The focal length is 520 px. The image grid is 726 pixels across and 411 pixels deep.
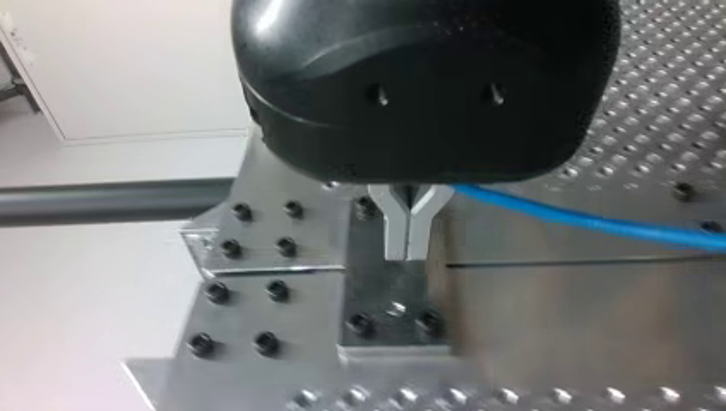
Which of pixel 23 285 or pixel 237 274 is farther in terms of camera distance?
pixel 23 285

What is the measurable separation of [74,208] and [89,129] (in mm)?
1445

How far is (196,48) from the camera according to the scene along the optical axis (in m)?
1.437

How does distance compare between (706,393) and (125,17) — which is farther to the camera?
(125,17)

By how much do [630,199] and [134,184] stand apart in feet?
1.078

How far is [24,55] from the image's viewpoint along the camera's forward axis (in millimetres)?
1481

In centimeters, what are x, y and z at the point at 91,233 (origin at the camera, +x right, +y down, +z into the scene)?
(-74.8, 3.2, 140.9)

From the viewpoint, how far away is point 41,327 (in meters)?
1.202

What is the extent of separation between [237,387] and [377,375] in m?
0.059

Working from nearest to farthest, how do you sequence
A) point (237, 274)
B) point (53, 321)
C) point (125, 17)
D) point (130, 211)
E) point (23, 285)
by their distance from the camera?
1. point (237, 274)
2. point (130, 211)
3. point (53, 321)
4. point (23, 285)
5. point (125, 17)

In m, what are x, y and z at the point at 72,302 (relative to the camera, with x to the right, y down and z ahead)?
(-0.706, 0.192, 1.245)

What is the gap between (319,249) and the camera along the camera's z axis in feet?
0.900

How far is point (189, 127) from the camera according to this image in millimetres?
1614

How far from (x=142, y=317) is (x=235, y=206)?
3.373 feet

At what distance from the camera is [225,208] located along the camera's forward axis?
0.306 metres

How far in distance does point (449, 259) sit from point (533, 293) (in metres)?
0.043

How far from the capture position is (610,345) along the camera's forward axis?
0.217 m

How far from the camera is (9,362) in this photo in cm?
114.2

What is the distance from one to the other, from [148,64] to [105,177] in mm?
350

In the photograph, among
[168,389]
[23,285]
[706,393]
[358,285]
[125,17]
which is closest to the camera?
[706,393]

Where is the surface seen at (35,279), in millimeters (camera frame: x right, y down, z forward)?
(-835, 146, 1306)

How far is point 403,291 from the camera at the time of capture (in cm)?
24.2

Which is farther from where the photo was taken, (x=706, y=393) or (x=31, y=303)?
(x=31, y=303)
